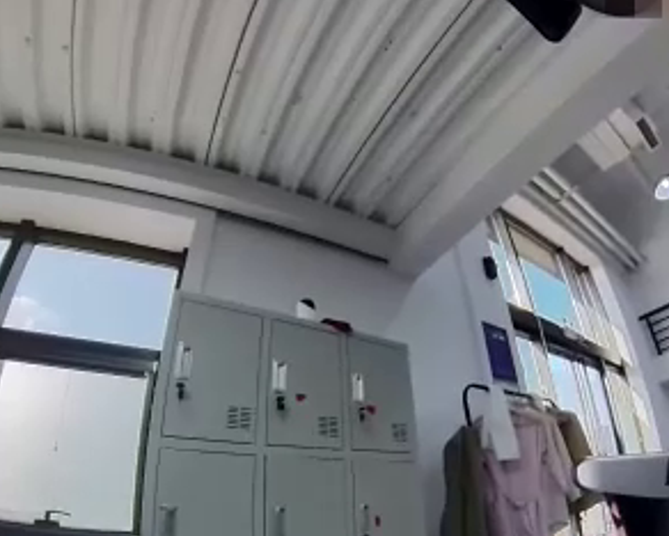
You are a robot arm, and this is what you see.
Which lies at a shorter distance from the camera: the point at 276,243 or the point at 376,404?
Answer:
point at 376,404
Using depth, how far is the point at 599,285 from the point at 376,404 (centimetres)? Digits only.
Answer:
631
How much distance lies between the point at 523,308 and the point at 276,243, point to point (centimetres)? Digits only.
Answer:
292
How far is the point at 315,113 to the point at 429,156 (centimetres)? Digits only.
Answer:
68
